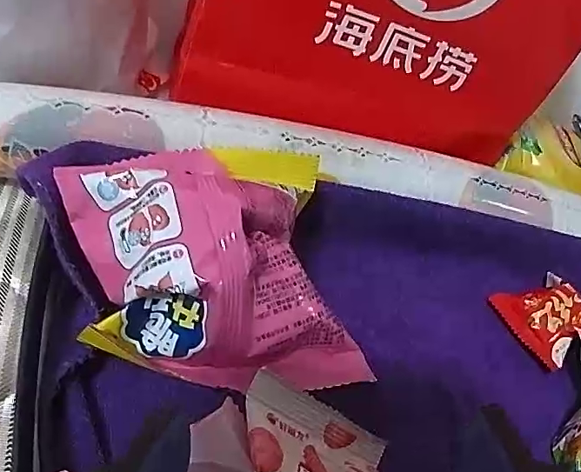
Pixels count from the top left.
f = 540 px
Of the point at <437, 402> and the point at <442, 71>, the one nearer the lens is the point at <437, 402>.
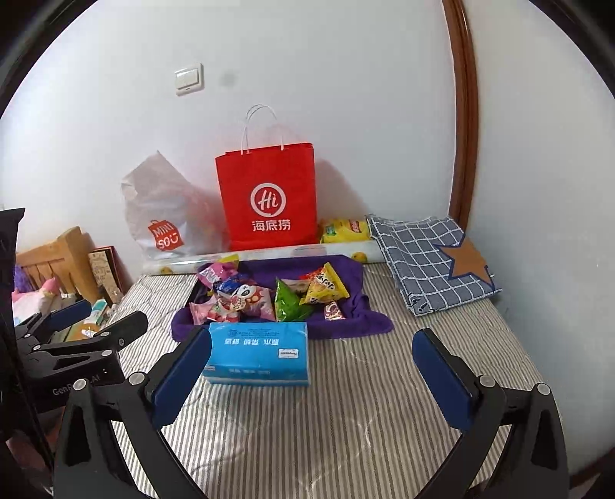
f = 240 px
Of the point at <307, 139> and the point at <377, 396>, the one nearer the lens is the point at <377, 396>.
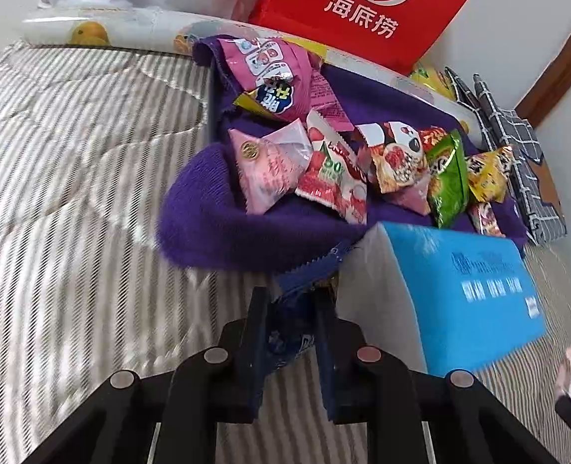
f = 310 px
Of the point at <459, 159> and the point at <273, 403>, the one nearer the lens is the point at <273, 403>.
